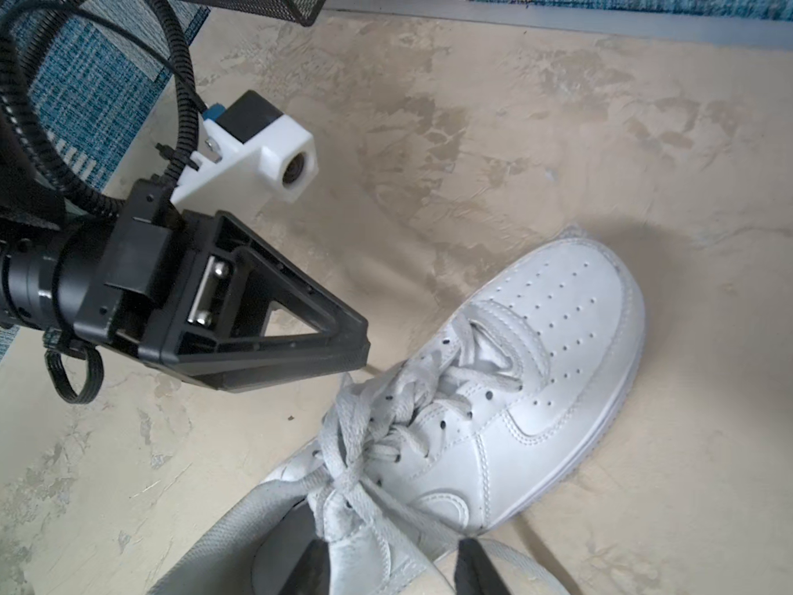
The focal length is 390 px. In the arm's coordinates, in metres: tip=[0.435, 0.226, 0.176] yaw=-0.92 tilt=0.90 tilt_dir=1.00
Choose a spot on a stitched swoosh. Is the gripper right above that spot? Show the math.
Stitched swoosh: at (446, 508)
Going straight down, the gripper lands at: (481, 532)
Offset right in the image ≈ -0.011 m
Offset up in the image ≈ 0.011 m
Image right, in the arm's axes = (cos(yaw), sin(yaw)) = (cos(-0.92), sin(-0.92)) = (0.606, -0.796)
Image up, in the arm's axes = (-sin(yaw), cos(yaw)) = (0.796, 0.606)
Move = offset right · image right + offset up · image up = -0.011 · (0.606, -0.796) + 0.011 · (0.796, 0.606) = (0.002, 0.015) m
Goal = tip + move = (0.435, 0.226) + (0.002, 0.015) = (0.437, 0.241) m
Length of the move = √(0.002² + 0.015²) = 0.015 m
Lined up (within 0.02 m)? 0.015 < 0.02, so yes
